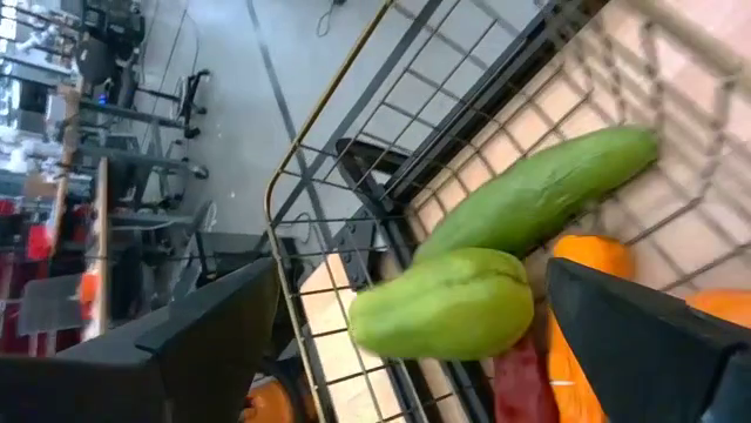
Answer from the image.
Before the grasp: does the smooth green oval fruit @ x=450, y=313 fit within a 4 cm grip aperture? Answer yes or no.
no

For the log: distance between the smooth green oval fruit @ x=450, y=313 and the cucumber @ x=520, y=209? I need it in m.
0.070

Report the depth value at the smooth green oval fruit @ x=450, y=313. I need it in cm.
20.5

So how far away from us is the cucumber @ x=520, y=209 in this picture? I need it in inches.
8.4

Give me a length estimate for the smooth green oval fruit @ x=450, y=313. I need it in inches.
4.4

